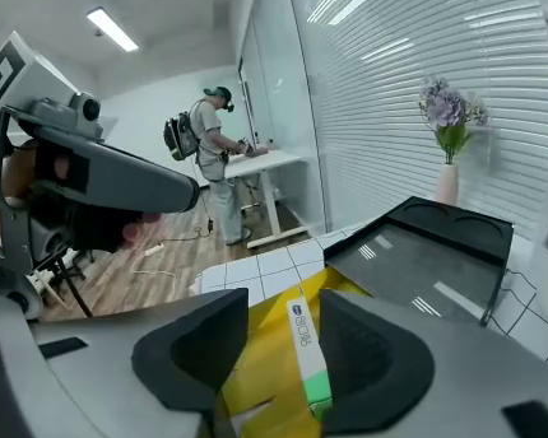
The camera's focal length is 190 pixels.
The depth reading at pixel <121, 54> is 2.5 m.
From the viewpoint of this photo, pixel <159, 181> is 0.1 m away.
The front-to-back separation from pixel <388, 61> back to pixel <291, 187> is 1.6 m.
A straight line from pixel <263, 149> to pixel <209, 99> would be 0.7 m long.
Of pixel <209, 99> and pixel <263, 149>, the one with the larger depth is pixel <263, 149>.
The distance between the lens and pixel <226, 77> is 3.1 m.
